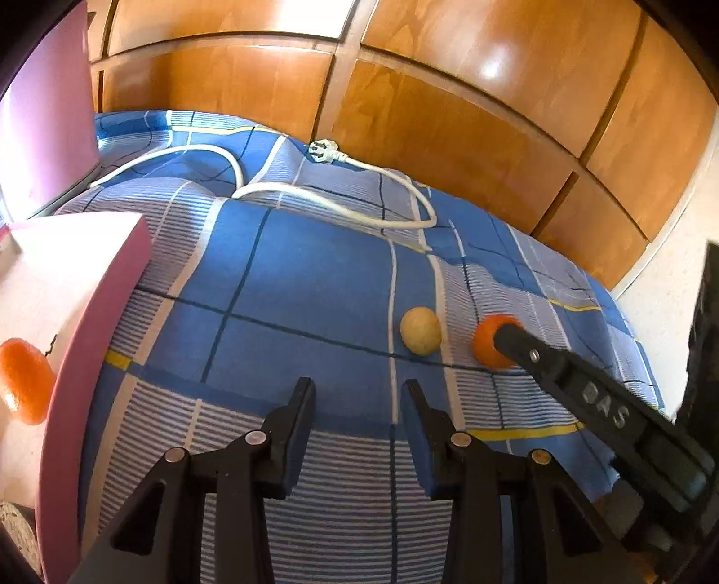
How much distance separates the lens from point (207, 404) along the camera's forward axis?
10.7cm

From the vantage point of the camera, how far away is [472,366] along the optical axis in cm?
17.3

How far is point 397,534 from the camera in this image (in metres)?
0.09

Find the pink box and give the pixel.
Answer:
(90,337)

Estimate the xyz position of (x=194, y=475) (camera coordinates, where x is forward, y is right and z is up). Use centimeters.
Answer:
(6.1, -4.8, -4.8)

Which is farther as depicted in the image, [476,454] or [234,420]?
[234,420]

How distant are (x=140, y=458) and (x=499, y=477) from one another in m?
0.13

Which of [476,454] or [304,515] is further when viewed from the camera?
[304,515]

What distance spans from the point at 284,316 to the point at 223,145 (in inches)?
10.24

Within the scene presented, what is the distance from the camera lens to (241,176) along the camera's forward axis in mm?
226

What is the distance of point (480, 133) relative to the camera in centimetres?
28.7

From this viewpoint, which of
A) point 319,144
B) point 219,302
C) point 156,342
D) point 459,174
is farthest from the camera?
point 459,174

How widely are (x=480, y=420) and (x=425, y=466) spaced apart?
0.10m

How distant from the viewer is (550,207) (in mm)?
360

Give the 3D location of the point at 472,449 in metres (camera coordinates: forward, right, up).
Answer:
(0.070, 0.035, -0.041)

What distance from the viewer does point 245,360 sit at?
128 mm

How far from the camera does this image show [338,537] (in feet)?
0.28
